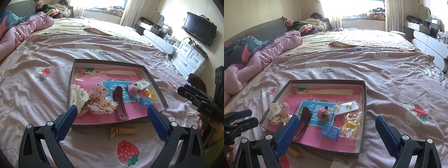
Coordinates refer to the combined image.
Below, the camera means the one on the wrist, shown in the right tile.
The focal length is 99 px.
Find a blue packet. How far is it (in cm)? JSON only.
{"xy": [330, 132], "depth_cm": 20.9}
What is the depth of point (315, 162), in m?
0.174
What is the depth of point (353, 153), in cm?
16.2
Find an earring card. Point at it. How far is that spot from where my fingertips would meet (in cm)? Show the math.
Where the fingertips would meet: pixel (337, 116), depth ≈ 12.9 cm
Earring card: pixel (347, 107), depth ≈ 26.5 cm
Forward = object depth − fingertip depth = 26.5 − 12.9 = 13.6 cm
Right of the fingertips ≈ 2.6 cm
Down from the fingertips ≈ 1.1 cm
Total distance = √(forward² + right² + down²) = √(13.6² + 2.6² + 1.1²) = 13.9 cm
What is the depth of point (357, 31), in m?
1.280
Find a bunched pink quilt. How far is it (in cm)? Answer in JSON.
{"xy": [257, 61], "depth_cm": 62.2}
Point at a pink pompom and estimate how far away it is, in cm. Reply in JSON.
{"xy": [324, 113], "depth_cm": 24.3}
